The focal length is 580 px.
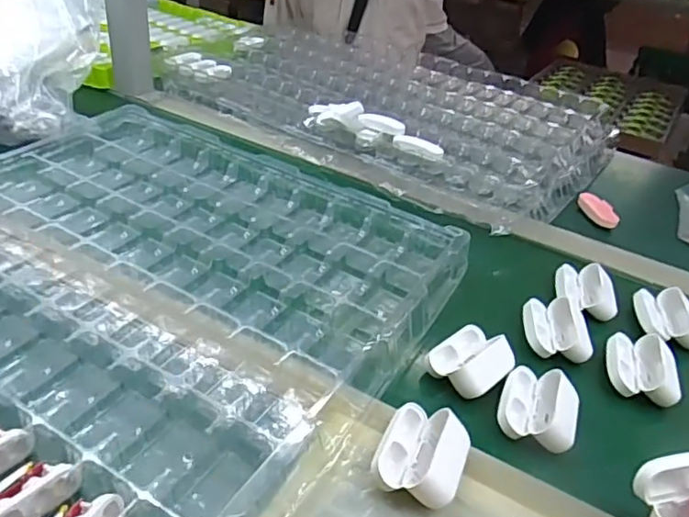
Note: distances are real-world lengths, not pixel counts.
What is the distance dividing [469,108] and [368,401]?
1.878 ft

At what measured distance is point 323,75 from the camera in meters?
0.906

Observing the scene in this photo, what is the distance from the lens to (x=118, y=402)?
403 millimetres

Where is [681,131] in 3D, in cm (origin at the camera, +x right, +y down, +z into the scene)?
(131.9, -49.6, 229.5)

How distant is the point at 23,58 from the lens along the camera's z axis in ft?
2.335

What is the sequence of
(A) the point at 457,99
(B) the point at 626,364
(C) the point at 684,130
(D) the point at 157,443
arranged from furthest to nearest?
(C) the point at 684,130
(A) the point at 457,99
(B) the point at 626,364
(D) the point at 157,443

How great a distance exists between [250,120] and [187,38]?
35.8 centimetres

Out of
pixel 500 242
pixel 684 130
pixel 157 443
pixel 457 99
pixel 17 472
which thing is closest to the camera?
pixel 17 472

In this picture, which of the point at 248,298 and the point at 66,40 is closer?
the point at 248,298

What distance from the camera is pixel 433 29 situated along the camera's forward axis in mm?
1950

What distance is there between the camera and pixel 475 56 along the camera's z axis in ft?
7.061

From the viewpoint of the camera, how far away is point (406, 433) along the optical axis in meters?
0.392

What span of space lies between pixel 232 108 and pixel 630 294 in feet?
1.797

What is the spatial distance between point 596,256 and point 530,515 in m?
0.341

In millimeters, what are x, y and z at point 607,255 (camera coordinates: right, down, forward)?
(285, -3, 633)

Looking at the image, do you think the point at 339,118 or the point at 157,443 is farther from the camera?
the point at 339,118

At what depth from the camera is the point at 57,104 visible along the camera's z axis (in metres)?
0.703

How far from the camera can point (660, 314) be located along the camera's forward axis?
546mm

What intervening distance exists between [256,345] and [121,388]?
0.334 feet

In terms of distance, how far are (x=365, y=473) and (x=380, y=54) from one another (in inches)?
32.38

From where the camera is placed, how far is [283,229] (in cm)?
59.5

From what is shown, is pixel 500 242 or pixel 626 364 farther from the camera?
pixel 500 242

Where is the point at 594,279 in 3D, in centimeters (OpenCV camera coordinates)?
(24.3, 2.0, 56.9)
